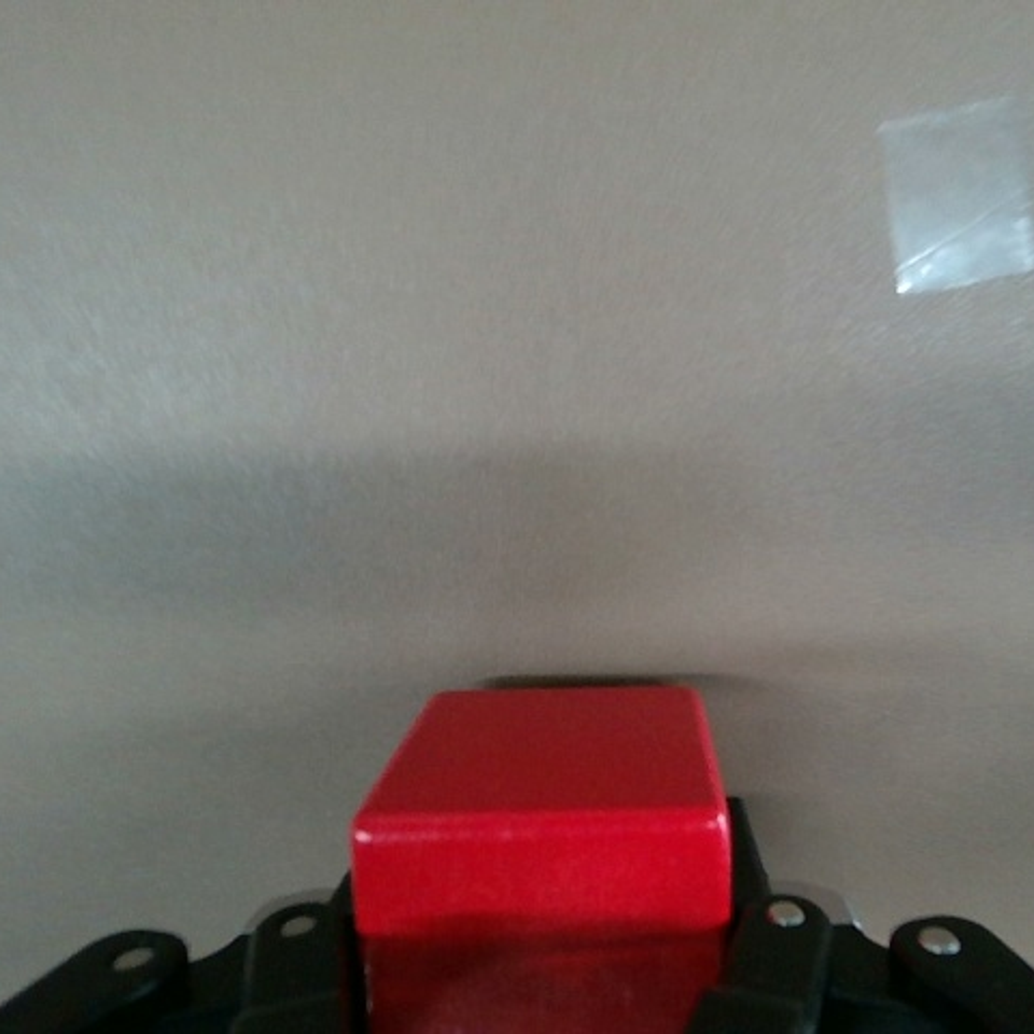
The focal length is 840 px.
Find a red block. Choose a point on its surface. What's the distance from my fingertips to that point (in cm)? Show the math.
Where the fingertips would meet: at (568, 842), depth ≈ 16.4 cm
Red block: at (539, 851), depth ≈ 10.7 cm
Forward = object depth - fingertip depth = 10.7 - 16.4 = -5.7 cm
Right of the fingertips ≈ 0.0 cm
Down from the fingertips ≈ -2.1 cm
Straight-line distance = √(forward² + right² + down²) = √((-5.7)² + 0.0² + (-2.1)²) = 6.1 cm
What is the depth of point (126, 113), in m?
0.150
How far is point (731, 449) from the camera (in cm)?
15.4
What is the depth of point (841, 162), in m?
0.146
